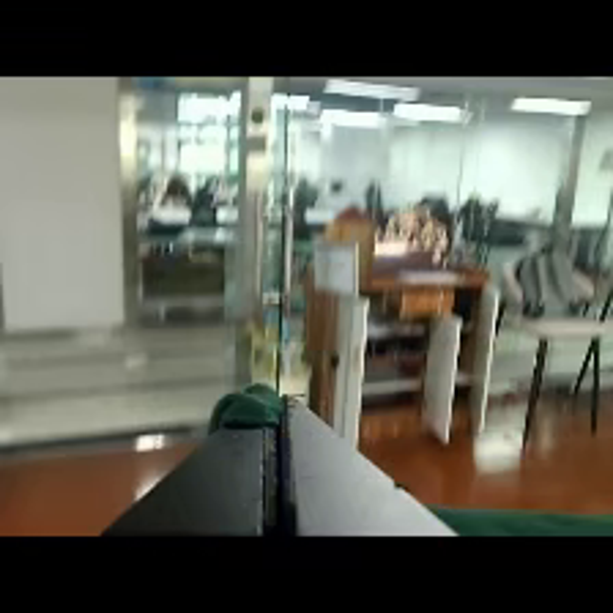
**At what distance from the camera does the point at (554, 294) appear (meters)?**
3.13 metres

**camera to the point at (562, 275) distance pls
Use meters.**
3.13 metres

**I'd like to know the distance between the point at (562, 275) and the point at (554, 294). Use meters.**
0.10 metres

